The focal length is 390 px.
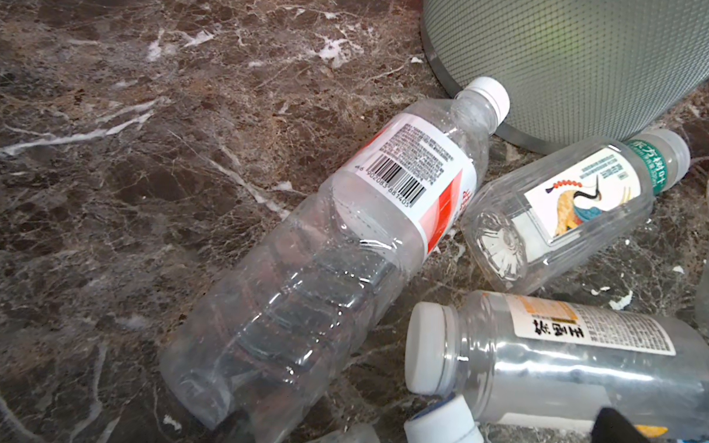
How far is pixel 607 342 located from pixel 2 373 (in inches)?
10.96

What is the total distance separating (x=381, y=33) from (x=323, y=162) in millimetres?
123

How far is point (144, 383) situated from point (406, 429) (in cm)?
12.7

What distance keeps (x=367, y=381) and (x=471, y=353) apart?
0.065 meters

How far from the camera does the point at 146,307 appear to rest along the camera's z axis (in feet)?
0.736

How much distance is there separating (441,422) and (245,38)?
268 mm

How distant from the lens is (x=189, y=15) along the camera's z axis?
0.989ft

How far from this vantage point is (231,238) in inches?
9.49

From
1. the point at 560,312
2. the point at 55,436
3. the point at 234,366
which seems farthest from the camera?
the point at 55,436

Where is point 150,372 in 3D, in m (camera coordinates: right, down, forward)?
(-0.096, 0.068, 0.213)

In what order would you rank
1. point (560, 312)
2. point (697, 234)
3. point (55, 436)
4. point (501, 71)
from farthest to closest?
point (697, 234) > point (501, 71) > point (55, 436) > point (560, 312)

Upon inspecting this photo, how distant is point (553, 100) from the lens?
0.236 metres

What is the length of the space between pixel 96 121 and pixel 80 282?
3.70 inches

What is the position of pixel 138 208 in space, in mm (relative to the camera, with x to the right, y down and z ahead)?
(-118, -7, 244)

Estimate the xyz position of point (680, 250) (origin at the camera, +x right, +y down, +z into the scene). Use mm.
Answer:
(241, 21, 256)

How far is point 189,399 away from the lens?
15.7 centimetres

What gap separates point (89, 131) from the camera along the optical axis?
261 mm

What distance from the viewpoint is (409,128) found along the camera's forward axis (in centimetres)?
20.4

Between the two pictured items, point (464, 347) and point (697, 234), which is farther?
point (697, 234)

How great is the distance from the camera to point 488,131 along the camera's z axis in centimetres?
22.8

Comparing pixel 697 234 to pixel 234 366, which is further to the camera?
pixel 697 234

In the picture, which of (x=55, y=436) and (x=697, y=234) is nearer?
(x=55, y=436)

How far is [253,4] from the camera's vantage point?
12.24 inches
